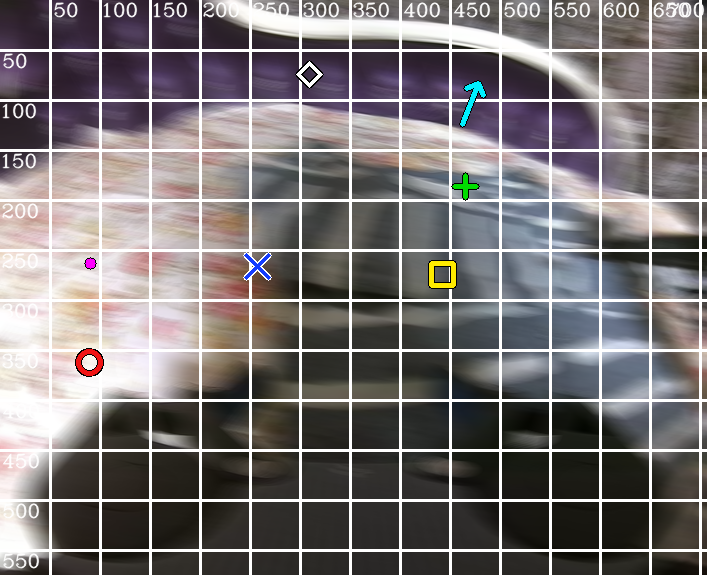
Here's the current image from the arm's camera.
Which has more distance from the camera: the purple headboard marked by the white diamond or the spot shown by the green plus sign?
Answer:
The purple headboard marked by the white diamond.
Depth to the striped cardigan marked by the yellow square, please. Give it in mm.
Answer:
178 mm.
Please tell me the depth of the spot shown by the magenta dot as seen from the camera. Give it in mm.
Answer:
177 mm.
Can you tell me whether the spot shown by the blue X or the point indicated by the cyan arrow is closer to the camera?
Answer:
The spot shown by the blue X.
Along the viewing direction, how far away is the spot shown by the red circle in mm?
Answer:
134 mm.
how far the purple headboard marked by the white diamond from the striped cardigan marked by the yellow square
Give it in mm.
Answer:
417 mm.
